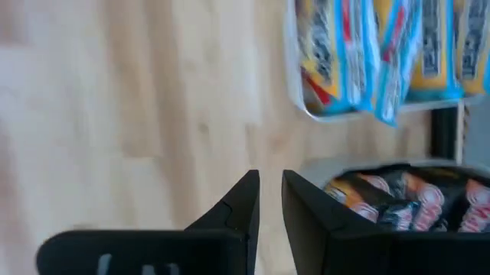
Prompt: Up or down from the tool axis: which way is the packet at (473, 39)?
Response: up

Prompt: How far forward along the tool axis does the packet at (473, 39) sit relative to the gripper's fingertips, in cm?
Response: 14.7

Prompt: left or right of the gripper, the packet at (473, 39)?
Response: right

